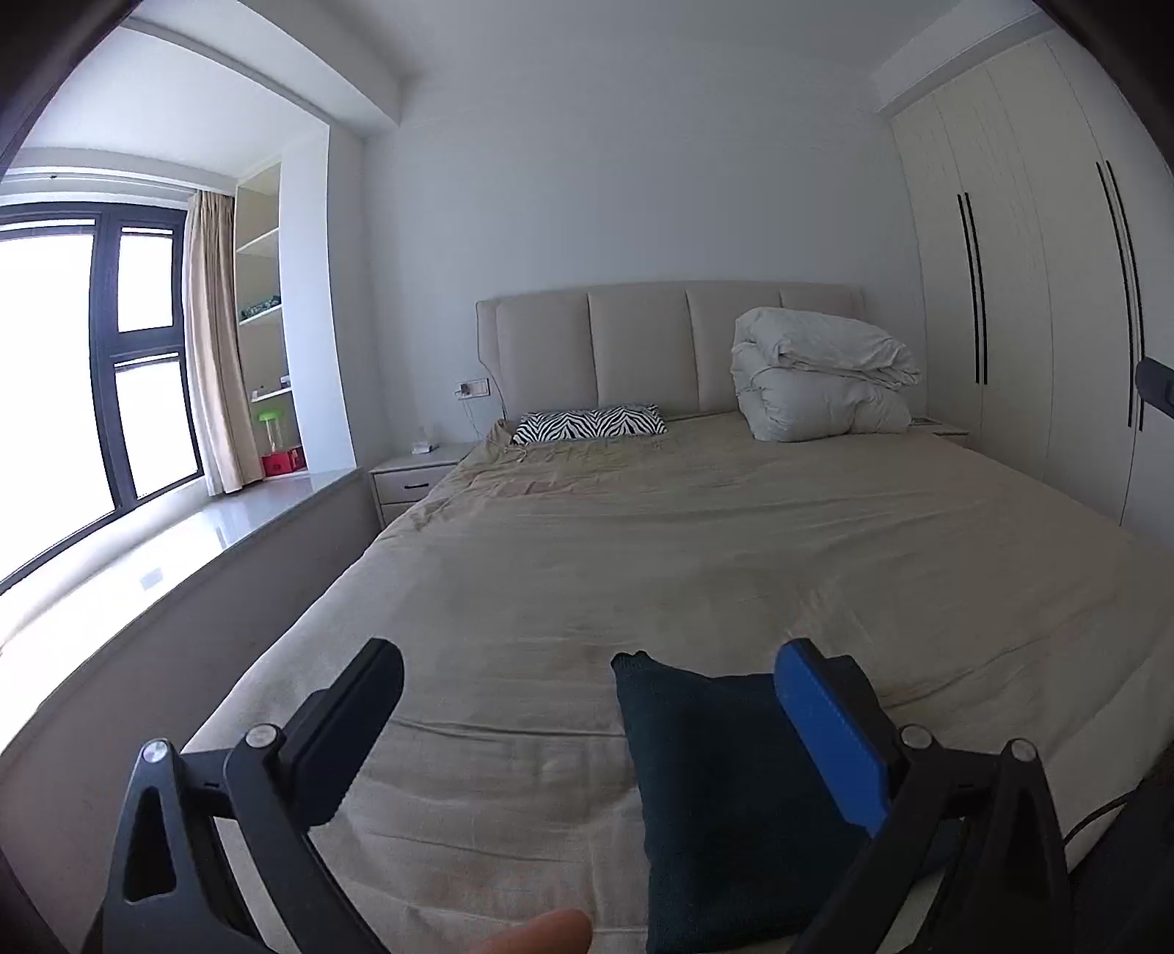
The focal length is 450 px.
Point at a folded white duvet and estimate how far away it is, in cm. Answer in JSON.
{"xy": [819, 381], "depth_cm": 129.4}
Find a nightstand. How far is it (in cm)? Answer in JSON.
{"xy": [415, 478], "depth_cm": 192.8}
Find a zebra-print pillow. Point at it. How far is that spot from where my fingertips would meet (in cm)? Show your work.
Where the fingertips would meet: pixel (589, 622), depth ≈ 13.1 cm
Zebra-print pillow: pixel (591, 424), depth ≈ 173.9 cm
Forward = object depth − fingertip depth = 173.9 − 13.1 = 160.8 cm
Right of the fingertips ≈ 0.7 cm
Down from the fingertips ≈ -35.4 cm
Straight-line distance = √(forward² + right² + down²) = √(160.8² + 0.7² + (-35.4)²) = 164.7 cm
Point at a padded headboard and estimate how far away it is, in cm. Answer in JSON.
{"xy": [661, 346], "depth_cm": 186.7}
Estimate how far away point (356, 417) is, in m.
1.89
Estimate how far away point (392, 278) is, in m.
1.93
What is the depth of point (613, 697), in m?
0.44
